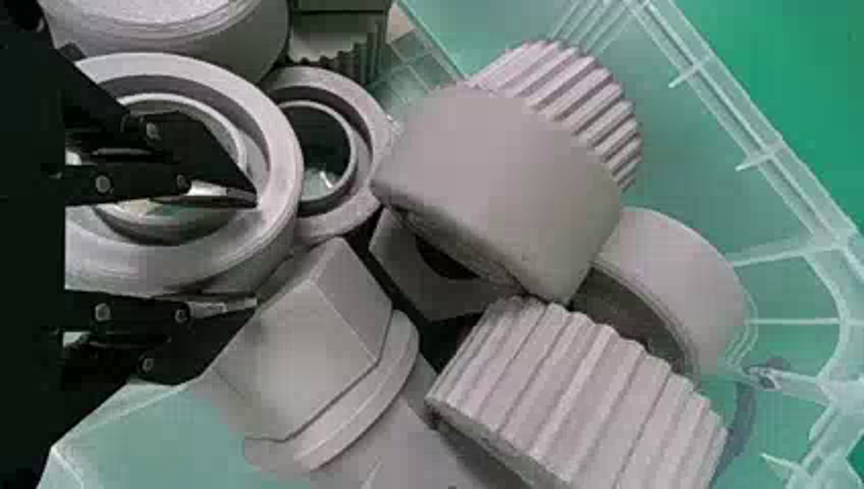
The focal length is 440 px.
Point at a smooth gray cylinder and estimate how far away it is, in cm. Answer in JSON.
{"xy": [488, 178], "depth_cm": 14.8}
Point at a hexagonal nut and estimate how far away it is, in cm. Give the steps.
Location: (304, 351)
Opposite edges: (238, 393), (371, 279)
Size in the image = sqrt((371 - 238)^2 + (393 - 279)^2) = 175 px
Real size ≈ 7.5 cm
Distance from the camera = focal length * real size / size in the image = 440 * 7.5 / 175 = 18.9 cm
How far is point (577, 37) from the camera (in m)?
0.21
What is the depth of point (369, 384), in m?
0.19
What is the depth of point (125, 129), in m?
0.11
